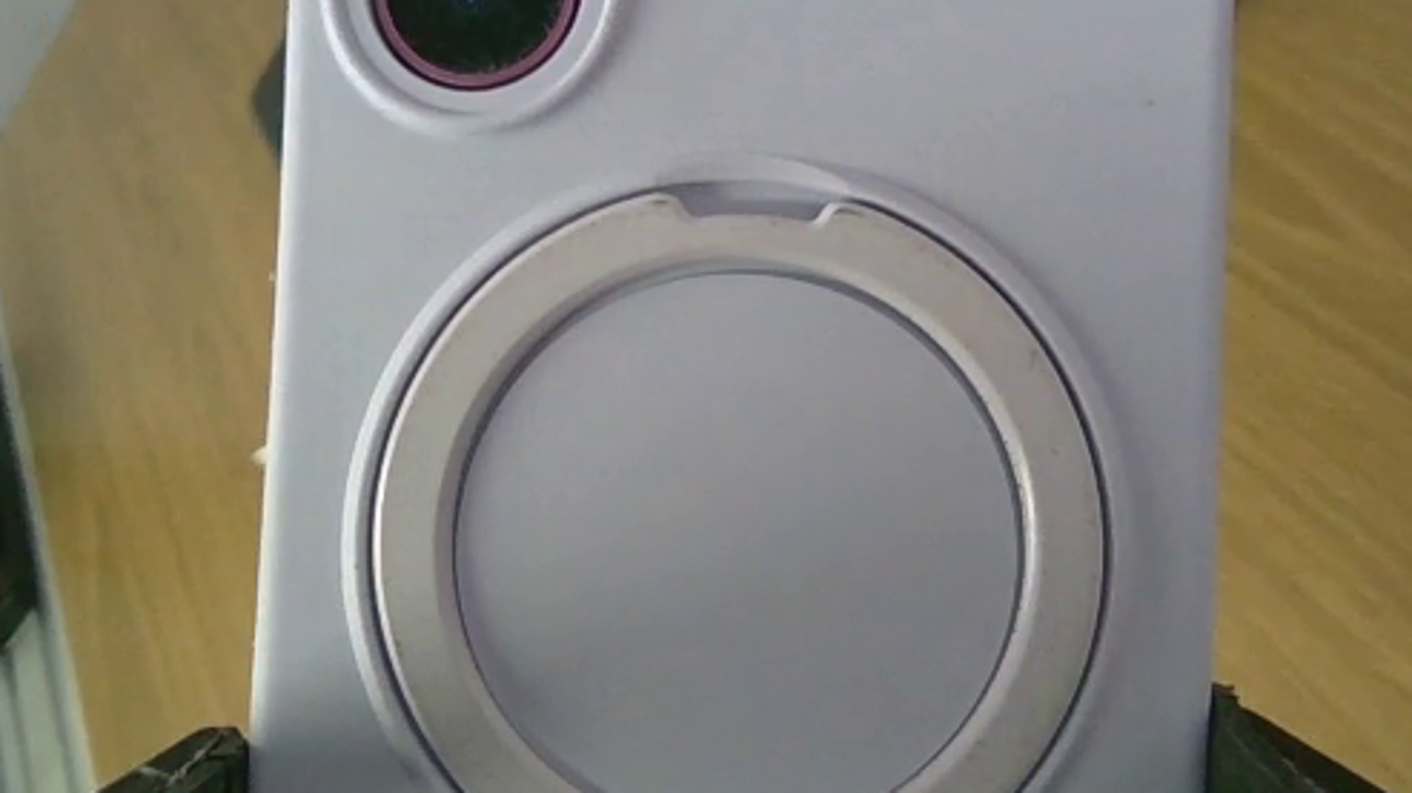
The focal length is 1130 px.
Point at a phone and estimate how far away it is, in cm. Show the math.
Location: (743, 531)
Endpoints: (275, 379), (1214, 410)
Span in the image = √((1214 − 275)² + (410 − 379)²) = 940 px
Actual span ≈ 7.1 cm
Distance from the camera = focal length × actual span / span in the image = 1130 × 7.1 / 940 = 8.5 cm
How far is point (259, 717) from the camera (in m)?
0.09
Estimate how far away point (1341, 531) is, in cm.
19.1
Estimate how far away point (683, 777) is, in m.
0.08
